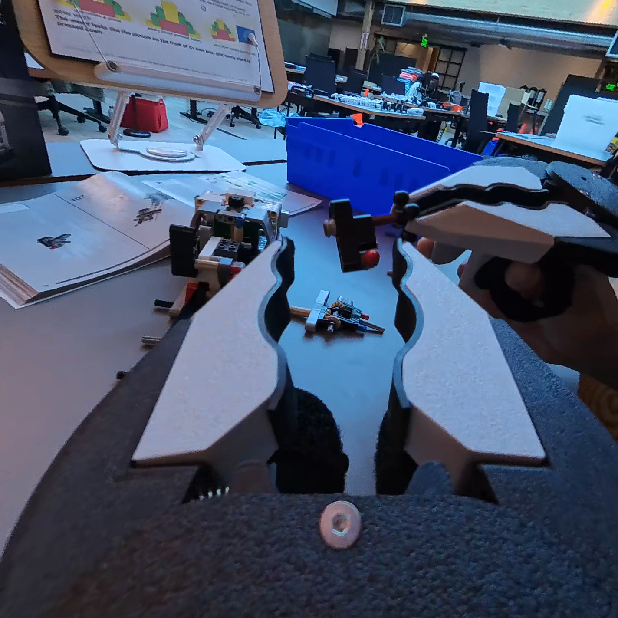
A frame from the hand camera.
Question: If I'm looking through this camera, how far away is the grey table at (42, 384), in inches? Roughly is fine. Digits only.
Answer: 9

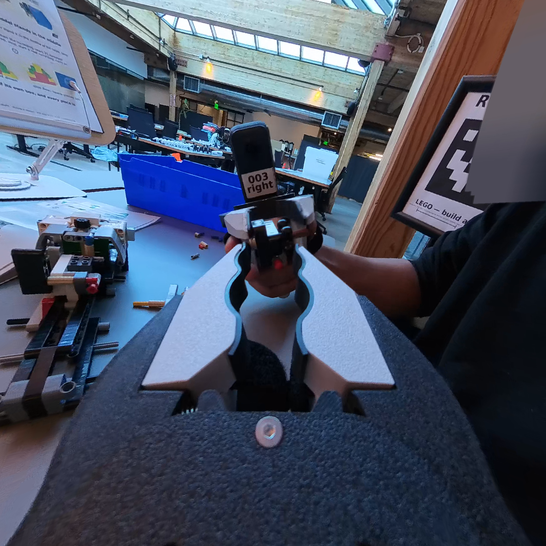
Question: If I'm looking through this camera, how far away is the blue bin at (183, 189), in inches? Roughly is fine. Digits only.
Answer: 19

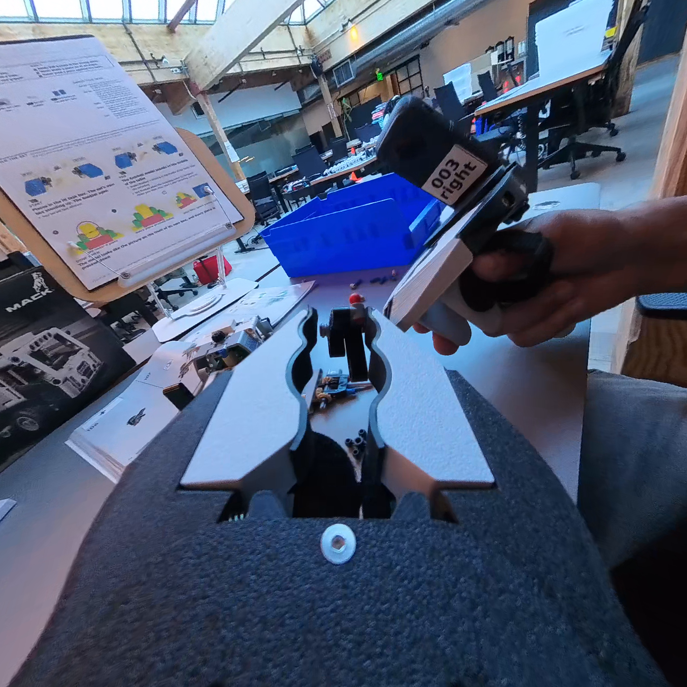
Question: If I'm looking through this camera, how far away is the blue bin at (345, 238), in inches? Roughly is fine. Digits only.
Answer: 18

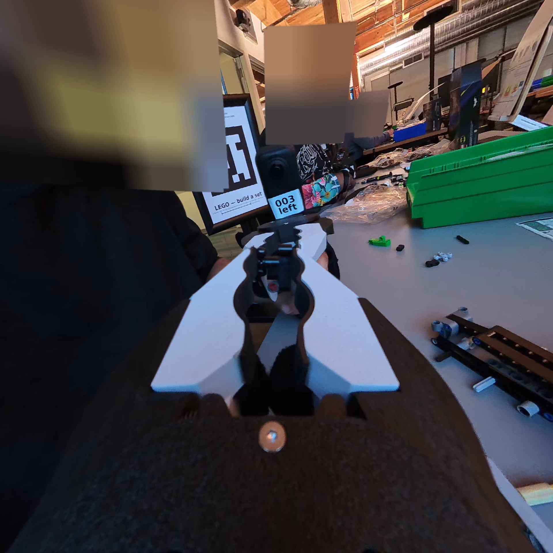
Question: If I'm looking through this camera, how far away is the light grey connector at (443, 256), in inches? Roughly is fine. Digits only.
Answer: 13

